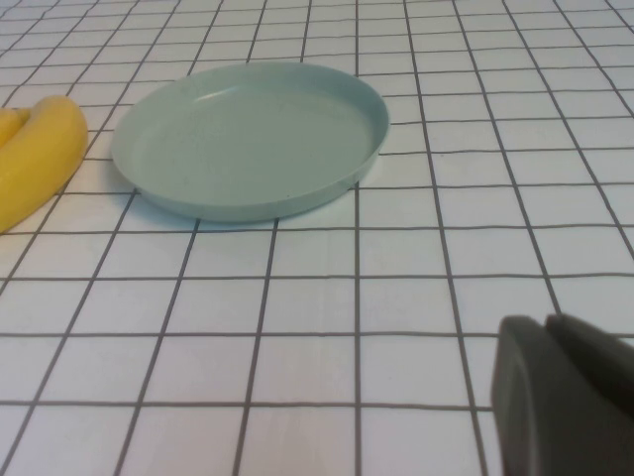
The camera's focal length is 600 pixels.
which one is more distant the surface at (207, 102) or the surface at (570, 279)
surface at (207, 102)
What distance separates the surface at (356, 235) from the camera? Report lengths in centimetres. Just the number.
34.4
Report the depth value at the surface at (98, 175). Report lengths in centimetres. Just the number.
40.5
Do you think the surface at (376, 115) or the surface at (227, 211) is closer to the camera?
surface at (227, 211)
